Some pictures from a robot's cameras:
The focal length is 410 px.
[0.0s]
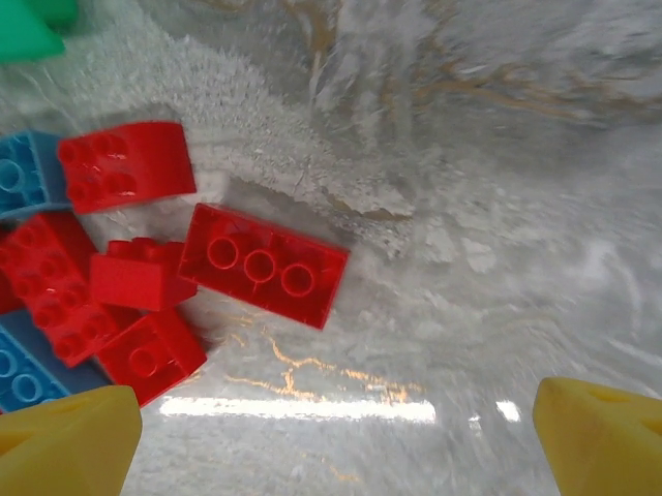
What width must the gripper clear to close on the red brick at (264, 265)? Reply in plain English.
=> Approximately 3.3 centimeters.
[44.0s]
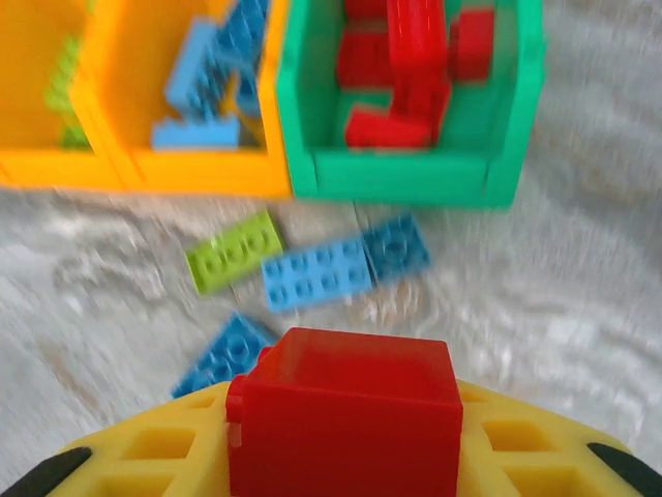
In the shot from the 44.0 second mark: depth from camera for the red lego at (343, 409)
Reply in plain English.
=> 6.2 centimeters, roughly.
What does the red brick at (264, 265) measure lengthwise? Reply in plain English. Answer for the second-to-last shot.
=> 6.3 centimeters, roughly.
